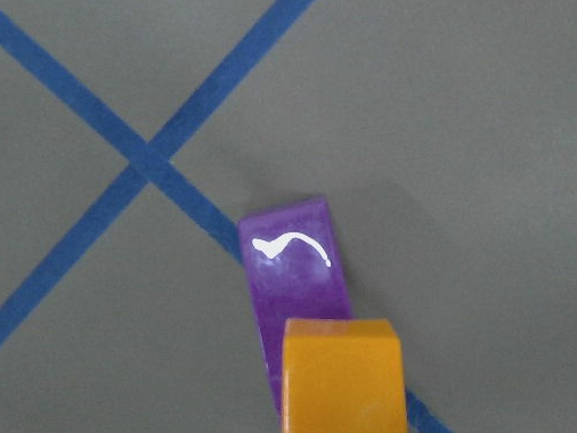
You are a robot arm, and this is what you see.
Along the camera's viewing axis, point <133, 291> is 8.0 in out.
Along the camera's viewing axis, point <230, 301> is 7.9 in out.
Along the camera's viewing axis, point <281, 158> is 7.6 in out.
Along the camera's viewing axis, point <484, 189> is 7.5 in out.
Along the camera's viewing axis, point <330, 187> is 7.6 in out.
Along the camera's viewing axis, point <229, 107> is 7.5 in out.
